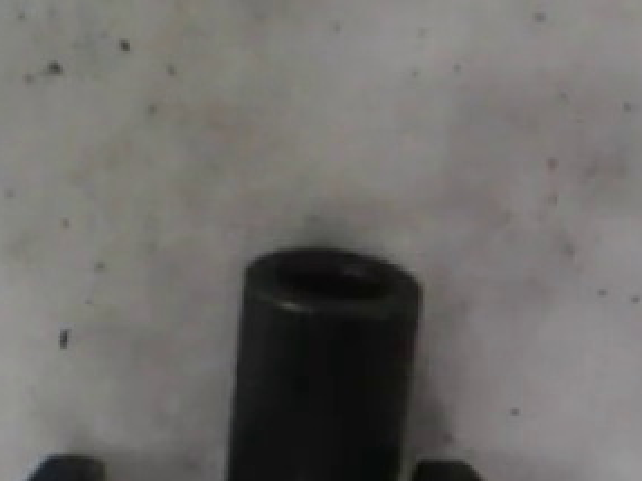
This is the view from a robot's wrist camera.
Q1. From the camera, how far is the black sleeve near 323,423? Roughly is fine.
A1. 11 centimeters

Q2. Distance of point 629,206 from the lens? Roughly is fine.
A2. 12 centimeters

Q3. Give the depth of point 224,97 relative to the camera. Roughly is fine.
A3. 11 centimeters

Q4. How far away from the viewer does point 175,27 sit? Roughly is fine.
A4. 11 centimeters

